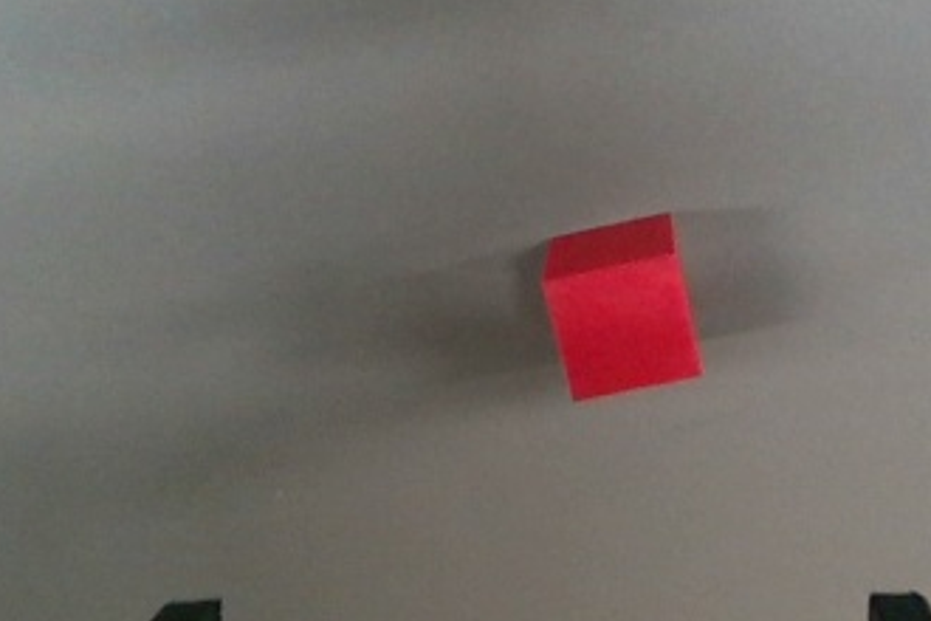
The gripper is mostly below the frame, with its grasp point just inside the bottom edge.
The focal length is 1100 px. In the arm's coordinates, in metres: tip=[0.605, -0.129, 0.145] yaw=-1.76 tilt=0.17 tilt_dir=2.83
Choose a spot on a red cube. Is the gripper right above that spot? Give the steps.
Red cube: pixel (622, 306)
Going straight down, the gripper lands at: (584, 318)
Offset right in the picture ≈ 0.010 m
Offset up in the picture ≈ 0.004 m
Picture right, in the arm's axes = (cos(yaw), sin(yaw)) = (cos(-1.76), sin(-1.76)) = (-0.188, -0.982)
Picture up, in the arm's axes = (-sin(yaw), cos(yaw)) = (0.982, -0.188)
Move = offset right × picture right + offset up × picture up = 0.010 × (-0.188, -0.982) + 0.004 × (0.982, -0.188) = (0.002, -0.011) m
New position = tip + move = (0.605, -0.129) + (0.002, -0.011) = (0.607, -0.140) m
Length of the move = √(0.002² + (-0.011)²) = 0.011 m
Lined up (within 0.02 m)? 0.011 < 0.02, so yes
